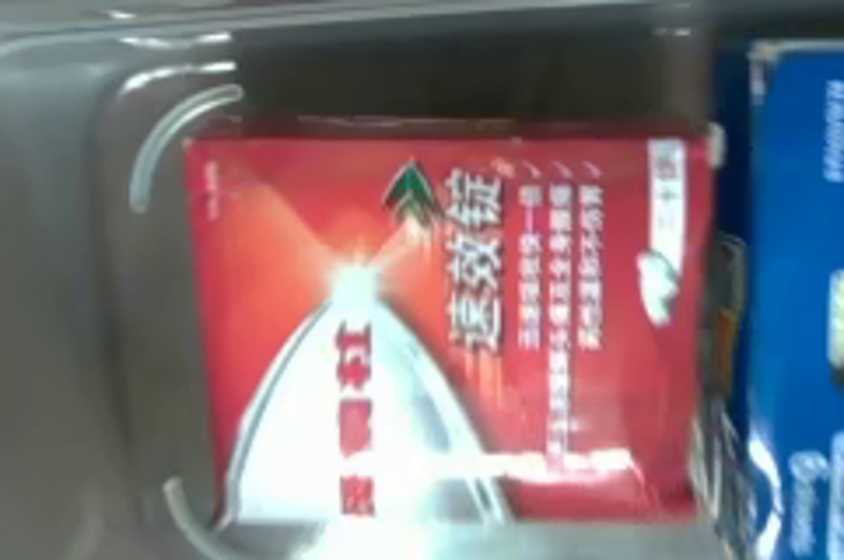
### I'm wondering whether the red box located at (446, 278) is less wide than 6 cm.
no

### Range to the red box located at (446, 278)? Give it in cm.
18.8 cm

